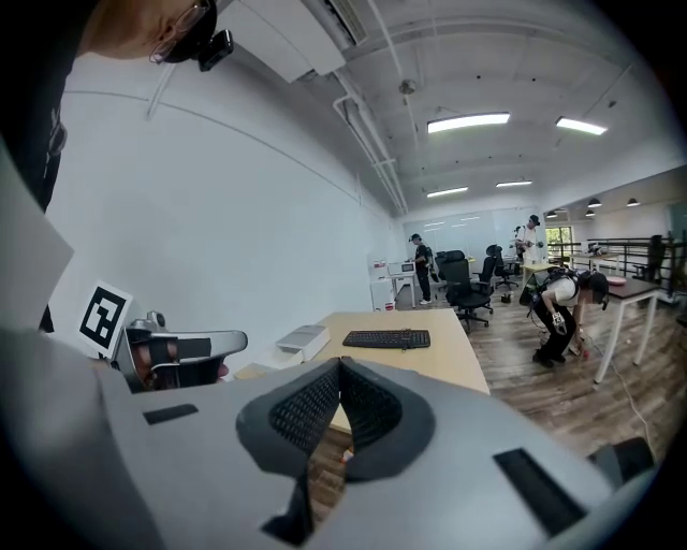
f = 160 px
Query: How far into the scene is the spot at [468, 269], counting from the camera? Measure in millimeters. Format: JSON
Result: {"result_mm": 2176}
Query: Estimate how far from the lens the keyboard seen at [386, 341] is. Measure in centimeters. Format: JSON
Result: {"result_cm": 75.6}
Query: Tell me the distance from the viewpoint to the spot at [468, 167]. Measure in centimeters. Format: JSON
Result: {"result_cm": 341.9}
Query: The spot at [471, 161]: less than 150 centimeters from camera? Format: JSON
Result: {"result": false}
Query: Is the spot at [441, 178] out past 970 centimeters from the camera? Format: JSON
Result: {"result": false}
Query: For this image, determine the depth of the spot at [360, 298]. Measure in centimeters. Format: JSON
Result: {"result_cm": 206.0}
